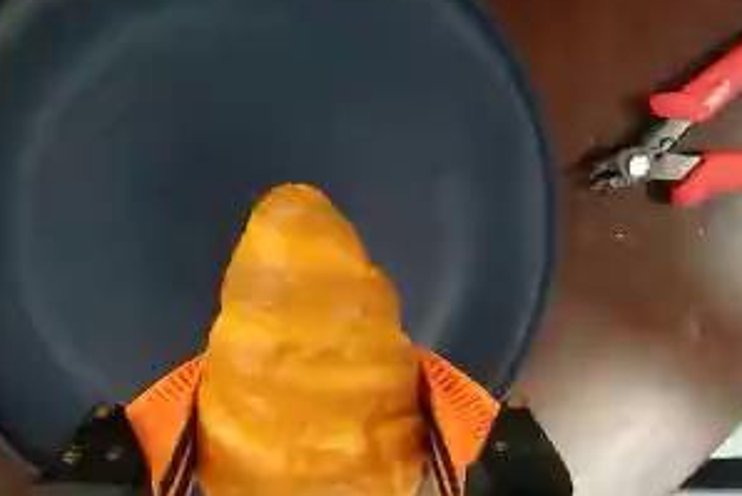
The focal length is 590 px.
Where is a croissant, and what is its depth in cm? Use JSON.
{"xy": [309, 429], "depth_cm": 15.2}
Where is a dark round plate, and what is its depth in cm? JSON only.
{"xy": [200, 48], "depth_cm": 24.0}
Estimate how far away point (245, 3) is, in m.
0.235
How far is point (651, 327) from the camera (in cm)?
27.1
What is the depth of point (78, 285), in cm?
25.4
